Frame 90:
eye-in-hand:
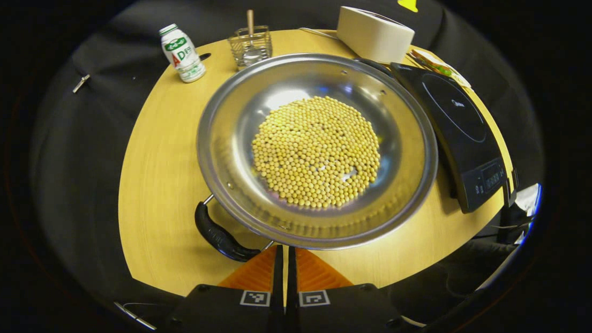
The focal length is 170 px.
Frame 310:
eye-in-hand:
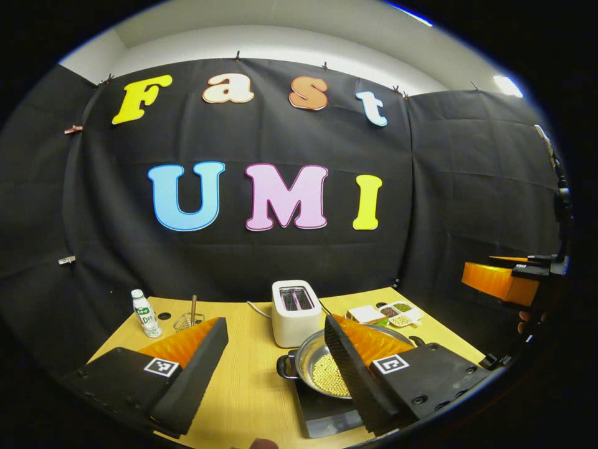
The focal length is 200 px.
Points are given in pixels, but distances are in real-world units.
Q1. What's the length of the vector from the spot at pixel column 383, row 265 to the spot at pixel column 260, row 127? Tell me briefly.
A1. Best guess: 103.9 cm.

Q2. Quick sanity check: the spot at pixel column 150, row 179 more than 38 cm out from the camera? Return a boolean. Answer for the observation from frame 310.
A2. true

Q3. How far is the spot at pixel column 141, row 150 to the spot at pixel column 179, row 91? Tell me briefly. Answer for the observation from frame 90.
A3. I'd say 17.6 cm.

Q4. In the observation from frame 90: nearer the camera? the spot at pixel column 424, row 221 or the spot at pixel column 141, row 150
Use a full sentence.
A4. The spot at pixel column 424, row 221 is closer to the camera.

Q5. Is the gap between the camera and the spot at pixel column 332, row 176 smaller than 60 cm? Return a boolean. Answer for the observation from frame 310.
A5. false

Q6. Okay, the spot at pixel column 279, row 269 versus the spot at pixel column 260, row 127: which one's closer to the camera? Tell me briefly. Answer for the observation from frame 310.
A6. The spot at pixel column 260, row 127 is closer.

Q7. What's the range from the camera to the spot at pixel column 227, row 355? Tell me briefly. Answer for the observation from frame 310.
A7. Somewhere near 42.9 cm.

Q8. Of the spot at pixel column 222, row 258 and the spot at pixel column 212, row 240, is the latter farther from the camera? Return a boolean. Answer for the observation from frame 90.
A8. false

